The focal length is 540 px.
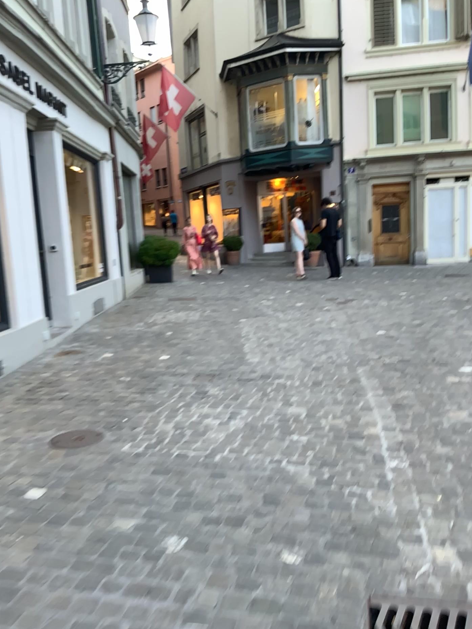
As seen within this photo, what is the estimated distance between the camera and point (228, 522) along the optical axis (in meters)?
2.43

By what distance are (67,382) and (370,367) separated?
8.60ft

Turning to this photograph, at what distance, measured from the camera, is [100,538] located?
232 cm

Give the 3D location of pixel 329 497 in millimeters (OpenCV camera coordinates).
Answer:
(450, 879, 2625)

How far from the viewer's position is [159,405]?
13.0 feet

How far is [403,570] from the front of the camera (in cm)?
208

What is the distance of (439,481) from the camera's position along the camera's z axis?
2712 mm

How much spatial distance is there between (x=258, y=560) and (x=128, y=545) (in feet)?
1.79

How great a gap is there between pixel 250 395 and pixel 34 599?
241 centimetres

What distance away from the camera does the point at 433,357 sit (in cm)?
501

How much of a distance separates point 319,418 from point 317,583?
1689mm

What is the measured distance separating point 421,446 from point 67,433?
85.2 inches

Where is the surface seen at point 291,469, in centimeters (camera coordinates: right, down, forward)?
(30, 83, 293)

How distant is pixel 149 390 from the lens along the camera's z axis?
432cm

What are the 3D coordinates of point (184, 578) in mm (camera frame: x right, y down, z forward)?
(-192, 990, 2048)

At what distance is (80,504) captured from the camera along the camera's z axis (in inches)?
102

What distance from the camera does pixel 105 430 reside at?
351 cm

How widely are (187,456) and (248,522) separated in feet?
2.55
